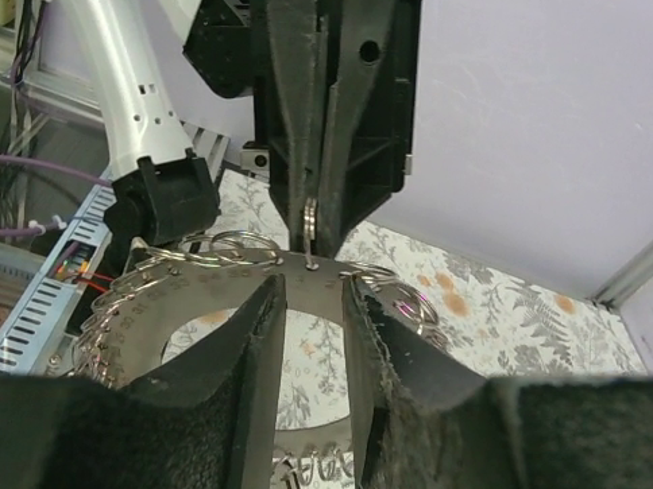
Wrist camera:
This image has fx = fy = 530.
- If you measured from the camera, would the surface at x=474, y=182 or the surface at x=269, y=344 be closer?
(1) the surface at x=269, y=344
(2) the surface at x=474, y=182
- 1
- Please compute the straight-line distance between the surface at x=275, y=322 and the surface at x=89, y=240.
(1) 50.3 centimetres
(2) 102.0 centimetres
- 1
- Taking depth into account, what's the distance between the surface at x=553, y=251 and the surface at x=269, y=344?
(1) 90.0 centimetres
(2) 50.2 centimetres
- 1
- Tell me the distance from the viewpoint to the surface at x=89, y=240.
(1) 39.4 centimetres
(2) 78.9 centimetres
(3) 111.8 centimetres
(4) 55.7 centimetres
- 4
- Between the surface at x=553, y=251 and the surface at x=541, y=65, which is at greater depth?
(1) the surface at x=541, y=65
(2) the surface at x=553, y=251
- 2
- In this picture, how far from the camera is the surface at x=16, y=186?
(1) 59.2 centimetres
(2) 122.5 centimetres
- 1
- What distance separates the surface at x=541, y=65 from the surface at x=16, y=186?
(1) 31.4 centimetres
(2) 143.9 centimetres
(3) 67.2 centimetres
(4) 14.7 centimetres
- 3
